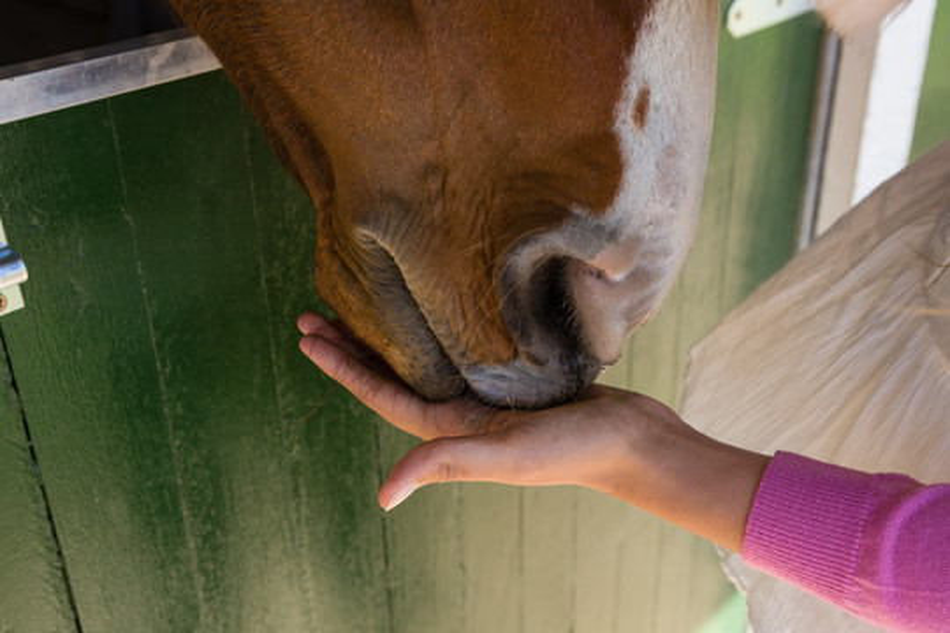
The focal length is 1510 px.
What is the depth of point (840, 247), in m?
1.206
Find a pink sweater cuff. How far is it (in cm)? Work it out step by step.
Pixel: (808, 524)
Edge pixels: (801, 456), (815, 593)
Span in the image = sqrt((815 - 801)^2 + (593 - 456)^2) = 138 px
Real span: about 8.0 cm
Depth = focal length * real span / span in the image = 1510 * 8.0 / 138 = 87.5 cm
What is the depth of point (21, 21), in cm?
105.9
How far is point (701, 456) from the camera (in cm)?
92.6
